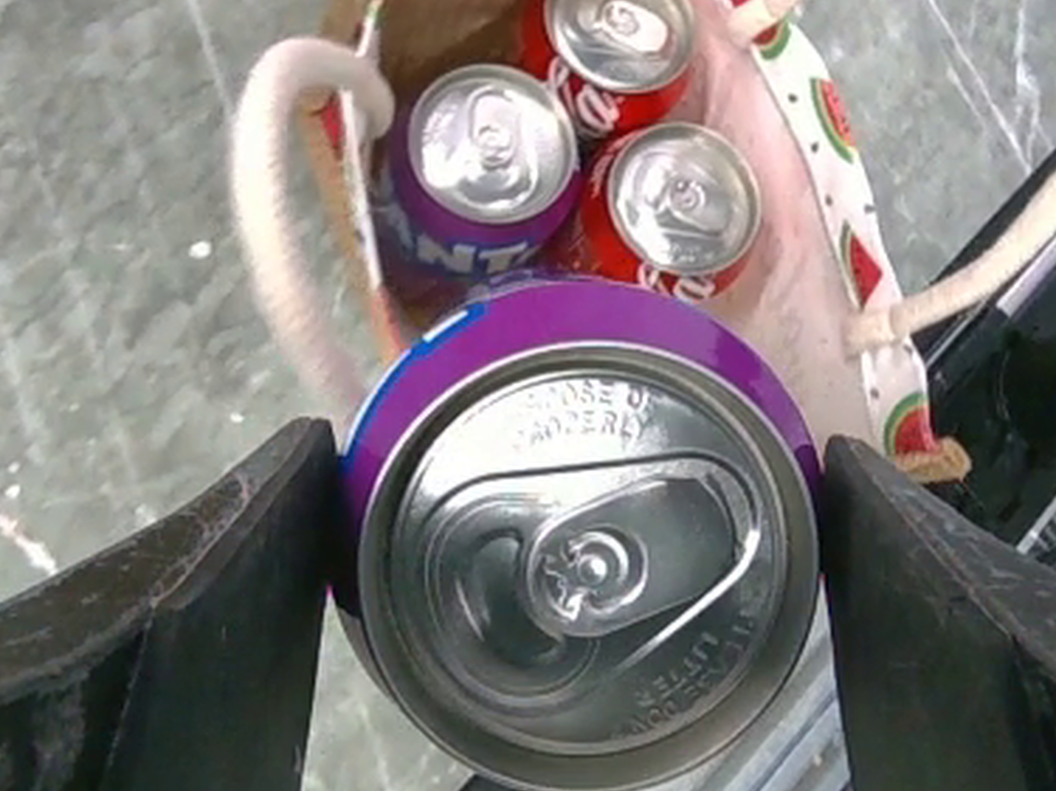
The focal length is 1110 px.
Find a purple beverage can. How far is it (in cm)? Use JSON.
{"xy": [581, 471], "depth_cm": 12.9}
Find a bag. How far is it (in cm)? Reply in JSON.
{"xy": [418, 9], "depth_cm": 36.3}
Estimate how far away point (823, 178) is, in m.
0.367
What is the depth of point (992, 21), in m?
0.575
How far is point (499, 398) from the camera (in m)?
0.129
